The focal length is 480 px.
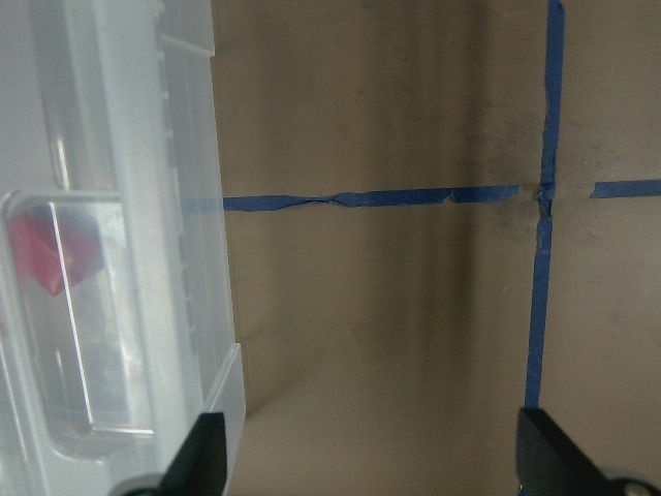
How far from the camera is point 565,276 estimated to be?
31.7 centimetres

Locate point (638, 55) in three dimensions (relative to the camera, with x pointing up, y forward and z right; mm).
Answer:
(112, 279, 178)

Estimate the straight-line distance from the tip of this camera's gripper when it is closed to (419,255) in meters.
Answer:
0.17

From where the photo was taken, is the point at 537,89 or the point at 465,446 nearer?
the point at 537,89

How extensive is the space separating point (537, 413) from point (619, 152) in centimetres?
22.2

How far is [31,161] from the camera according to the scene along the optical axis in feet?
1.01

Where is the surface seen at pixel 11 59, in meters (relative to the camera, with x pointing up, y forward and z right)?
(0.117, 0.298, -0.204)

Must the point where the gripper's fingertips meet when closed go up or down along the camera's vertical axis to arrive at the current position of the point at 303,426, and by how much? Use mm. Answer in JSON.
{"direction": "down", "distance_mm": 77}

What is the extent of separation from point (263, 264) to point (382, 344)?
0.10 metres

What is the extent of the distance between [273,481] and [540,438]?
0.30 meters

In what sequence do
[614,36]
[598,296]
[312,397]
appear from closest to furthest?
[614,36], [598,296], [312,397]

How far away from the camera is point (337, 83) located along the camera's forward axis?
0.966 feet

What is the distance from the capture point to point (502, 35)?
0.923ft

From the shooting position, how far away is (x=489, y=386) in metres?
0.34

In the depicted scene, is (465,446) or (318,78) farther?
(465,446)

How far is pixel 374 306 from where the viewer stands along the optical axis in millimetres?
331

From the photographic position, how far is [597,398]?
33.9 cm

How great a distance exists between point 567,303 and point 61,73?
359 millimetres

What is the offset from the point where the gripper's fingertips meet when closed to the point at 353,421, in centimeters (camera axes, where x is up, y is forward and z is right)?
(-7.1, 19.6, 0.2)

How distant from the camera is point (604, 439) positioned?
1.140ft

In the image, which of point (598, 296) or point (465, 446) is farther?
point (465, 446)

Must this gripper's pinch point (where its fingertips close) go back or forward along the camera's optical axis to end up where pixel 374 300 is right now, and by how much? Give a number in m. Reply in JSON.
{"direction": "forward", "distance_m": 0.170}

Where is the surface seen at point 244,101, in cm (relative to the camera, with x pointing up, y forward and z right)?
(9.0, 30.1, -5.8)

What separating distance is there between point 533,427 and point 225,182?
9.51 inches

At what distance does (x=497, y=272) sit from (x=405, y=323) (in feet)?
0.23

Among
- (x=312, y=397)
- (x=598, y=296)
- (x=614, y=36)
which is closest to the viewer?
(x=614, y=36)

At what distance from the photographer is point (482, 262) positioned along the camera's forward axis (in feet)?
1.04
